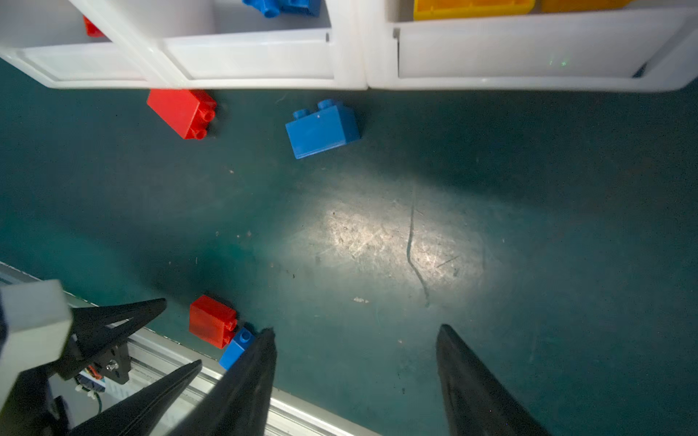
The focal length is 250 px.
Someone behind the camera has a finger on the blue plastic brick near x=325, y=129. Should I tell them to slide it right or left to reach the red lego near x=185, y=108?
Left
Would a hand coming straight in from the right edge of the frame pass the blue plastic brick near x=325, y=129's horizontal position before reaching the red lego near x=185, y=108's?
Yes
